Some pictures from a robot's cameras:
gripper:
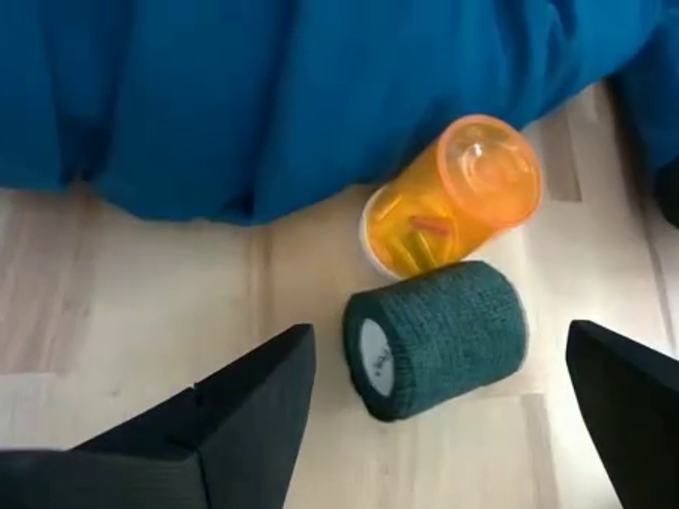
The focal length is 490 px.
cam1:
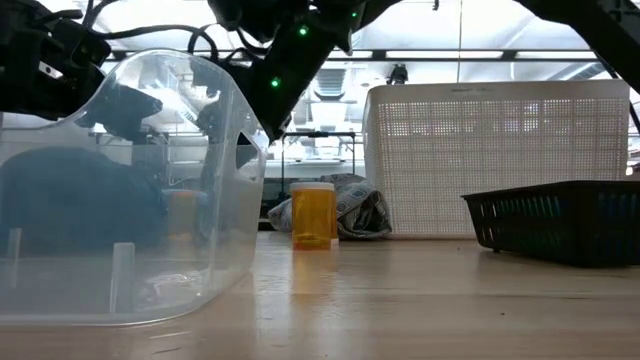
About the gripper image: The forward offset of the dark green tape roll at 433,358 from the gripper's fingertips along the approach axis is 34 mm.
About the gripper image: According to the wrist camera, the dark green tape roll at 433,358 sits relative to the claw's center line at 22 mm down.
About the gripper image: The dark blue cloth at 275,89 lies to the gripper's left.
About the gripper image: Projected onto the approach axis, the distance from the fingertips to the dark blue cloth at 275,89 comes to 39 mm.
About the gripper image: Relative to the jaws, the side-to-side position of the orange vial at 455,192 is 4 mm to the right.
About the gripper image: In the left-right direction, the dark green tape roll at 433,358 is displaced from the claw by 3 mm to the left.
